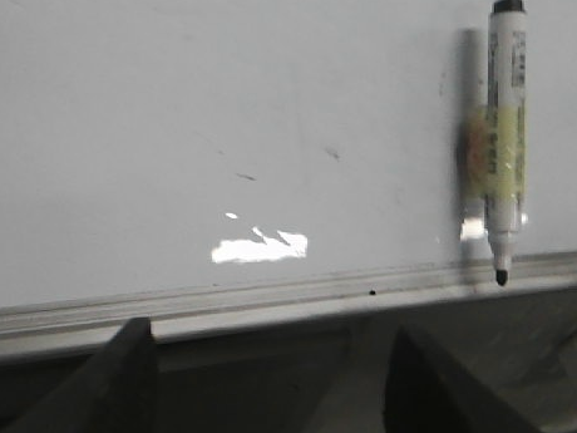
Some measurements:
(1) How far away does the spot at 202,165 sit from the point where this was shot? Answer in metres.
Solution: About 0.259 m.
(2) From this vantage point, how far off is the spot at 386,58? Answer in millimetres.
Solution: Maybe 287 mm.
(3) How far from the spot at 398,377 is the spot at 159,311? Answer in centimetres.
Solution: I get 15.8 cm.
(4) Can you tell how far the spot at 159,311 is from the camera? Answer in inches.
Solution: The spot at 159,311 sits about 9.9 in away.
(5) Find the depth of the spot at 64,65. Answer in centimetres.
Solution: 23.8 cm.
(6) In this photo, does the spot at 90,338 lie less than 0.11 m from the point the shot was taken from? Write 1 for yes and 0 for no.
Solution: 0
